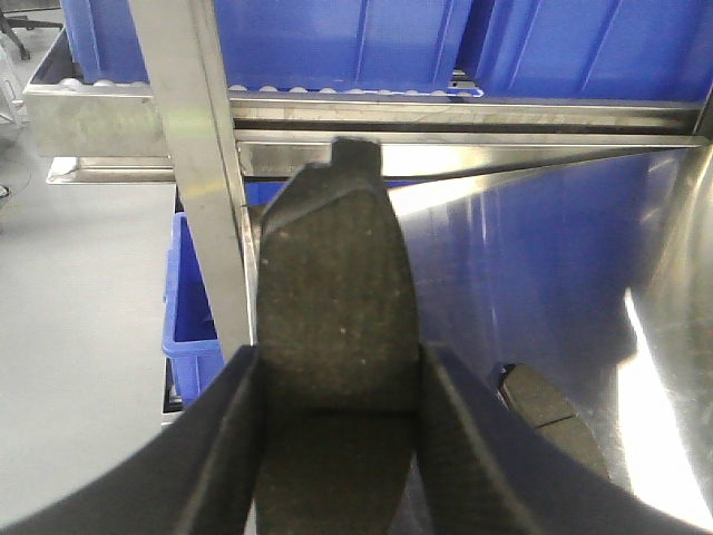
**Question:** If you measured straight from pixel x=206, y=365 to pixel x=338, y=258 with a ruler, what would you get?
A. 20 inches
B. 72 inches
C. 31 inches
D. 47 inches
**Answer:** C

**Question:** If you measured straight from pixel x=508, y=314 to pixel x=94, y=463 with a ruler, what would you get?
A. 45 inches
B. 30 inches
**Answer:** A

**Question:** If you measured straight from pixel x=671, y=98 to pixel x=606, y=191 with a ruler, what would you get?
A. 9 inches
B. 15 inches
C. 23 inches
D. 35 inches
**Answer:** A

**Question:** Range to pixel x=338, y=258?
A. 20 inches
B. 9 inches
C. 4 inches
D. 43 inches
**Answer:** C

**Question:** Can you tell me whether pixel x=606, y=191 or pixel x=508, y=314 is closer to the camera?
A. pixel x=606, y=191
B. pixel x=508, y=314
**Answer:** B

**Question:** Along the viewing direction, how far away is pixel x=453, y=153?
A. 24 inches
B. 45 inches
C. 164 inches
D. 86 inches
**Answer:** A

